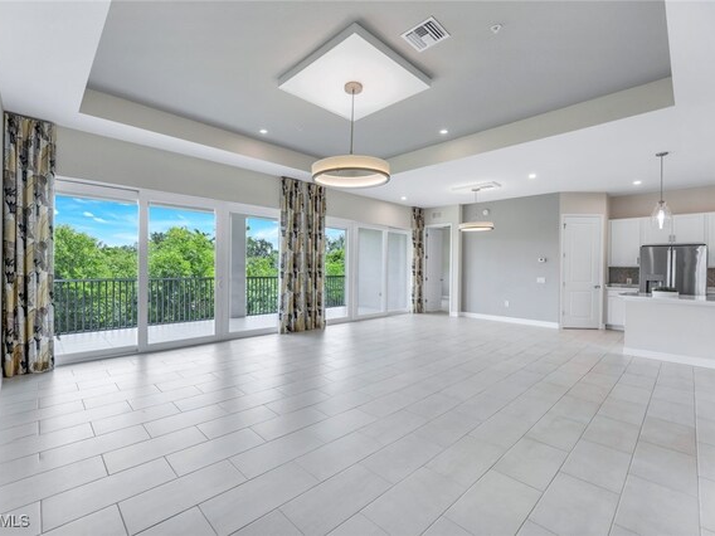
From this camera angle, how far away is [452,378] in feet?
12.9

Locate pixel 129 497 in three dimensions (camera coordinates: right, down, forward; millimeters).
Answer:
(-1286, 1290, 1810)

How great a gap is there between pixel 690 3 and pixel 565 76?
133 cm

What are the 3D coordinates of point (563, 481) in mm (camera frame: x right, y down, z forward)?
(1269, 1321, 2101)

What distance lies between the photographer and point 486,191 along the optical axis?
7360 millimetres

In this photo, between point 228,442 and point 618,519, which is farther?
point 228,442

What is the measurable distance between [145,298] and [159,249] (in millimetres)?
791

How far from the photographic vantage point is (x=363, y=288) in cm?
836

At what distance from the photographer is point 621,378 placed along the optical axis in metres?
4.07

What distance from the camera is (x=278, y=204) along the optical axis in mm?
6176

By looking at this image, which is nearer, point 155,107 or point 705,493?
point 705,493

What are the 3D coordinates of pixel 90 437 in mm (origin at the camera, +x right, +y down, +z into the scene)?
(-2014, 1273, 2410)

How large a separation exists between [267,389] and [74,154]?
3.81 meters

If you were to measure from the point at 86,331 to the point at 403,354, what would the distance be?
506cm

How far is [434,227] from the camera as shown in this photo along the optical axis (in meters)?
9.55

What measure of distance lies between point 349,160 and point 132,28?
211 cm

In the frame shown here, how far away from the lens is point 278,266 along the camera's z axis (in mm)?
6261

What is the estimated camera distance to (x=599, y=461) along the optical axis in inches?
91.7

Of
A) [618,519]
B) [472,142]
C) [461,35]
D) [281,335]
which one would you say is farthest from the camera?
[281,335]

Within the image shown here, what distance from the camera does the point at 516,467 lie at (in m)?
2.22

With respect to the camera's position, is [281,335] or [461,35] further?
[281,335]

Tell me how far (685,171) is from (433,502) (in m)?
7.02

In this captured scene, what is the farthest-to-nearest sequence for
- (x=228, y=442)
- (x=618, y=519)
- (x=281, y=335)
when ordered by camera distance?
(x=281, y=335) → (x=228, y=442) → (x=618, y=519)
